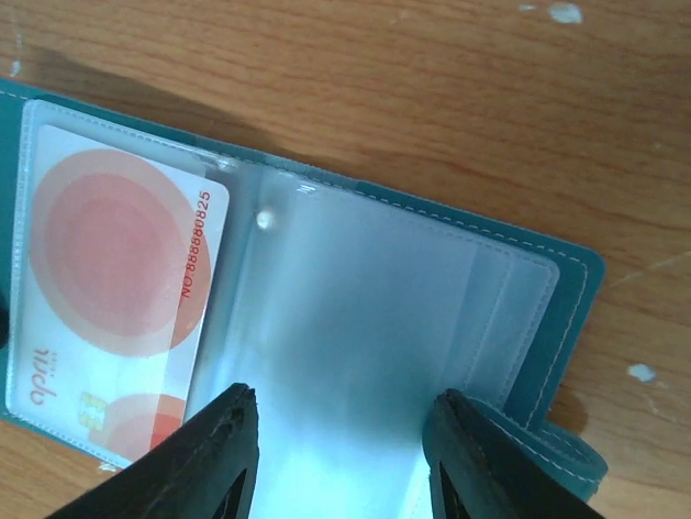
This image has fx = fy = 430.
Quick check: how far is pixel <515, 209> from the teal-blue soft book-fold card holder at <547, 327>? Report lengths in centimeters. Roughly is fine.
Answer: 3 centimetres
Quick check: how far is pixel <654, 357> from pixel <658, 191>? Report lengths in centimeters. Roughly is fine.
Answer: 4 centimetres
Quick check: how far is pixel <560, 453> from pixel <385, 121>? Report lengths in centimeters. Roughly is fine.
Answer: 8 centimetres
Quick check: how far is pixel <209, 225> from pixel <225, 432>? Report lengths in centimeters. Roughly is fine.
Answer: 6 centimetres
In this image, is the teal-blue soft book-fold card holder at <547, 327> over 14 centimetres away from the camera?
Answer: No
Which is farther from the spot the photo was taken from, pixel <209, 225> or pixel <658, 191>?
Answer: Pixel <209, 225>
depth from camera for pixel <515, 209>
Report lengths in centimeters. Roughly is fine.
Answer: 10 centimetres
